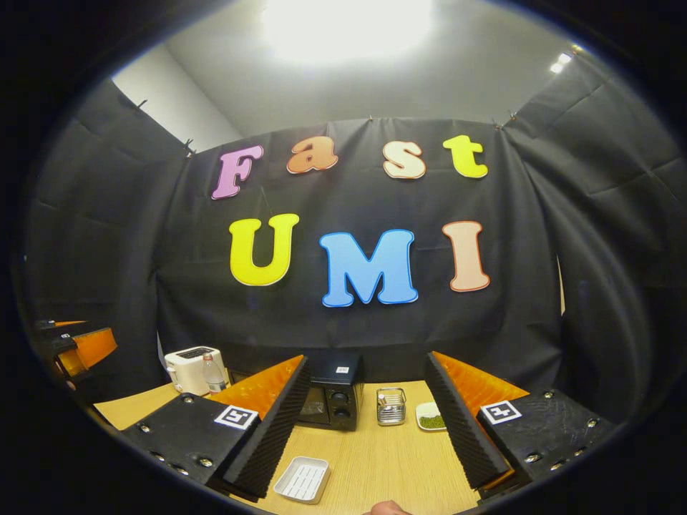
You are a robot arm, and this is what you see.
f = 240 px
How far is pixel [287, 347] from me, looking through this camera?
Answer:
830 millimeters.
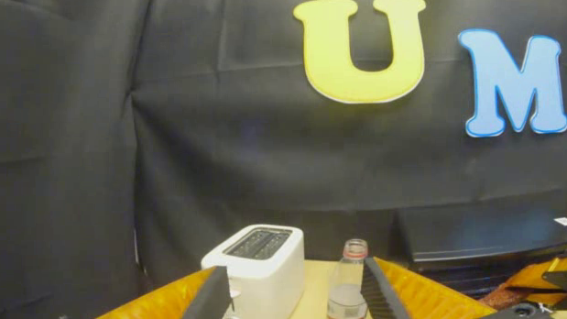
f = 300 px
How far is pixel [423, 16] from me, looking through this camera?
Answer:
630 millimeters.
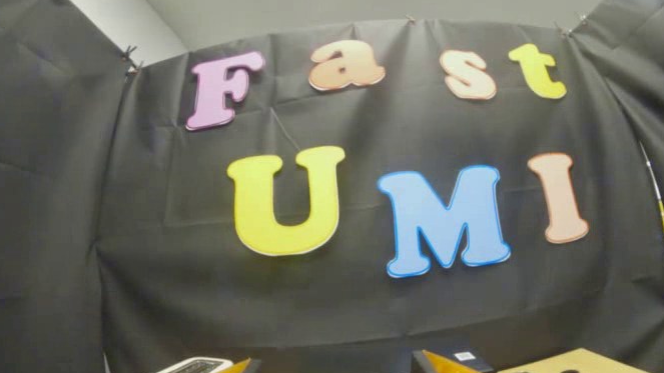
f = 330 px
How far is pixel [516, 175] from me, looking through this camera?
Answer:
889 millimeters.
